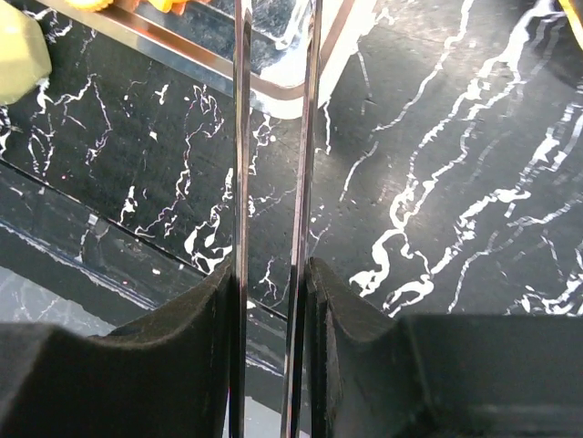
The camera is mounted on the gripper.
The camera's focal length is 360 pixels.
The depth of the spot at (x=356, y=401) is 0.049 metres.
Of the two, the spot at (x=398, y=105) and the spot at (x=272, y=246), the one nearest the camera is the spot at (x=398, y=105).
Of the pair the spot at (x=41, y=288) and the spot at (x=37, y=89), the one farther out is the spot at (x=41, y=288).
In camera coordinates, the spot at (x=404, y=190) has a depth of 0.274 metres.
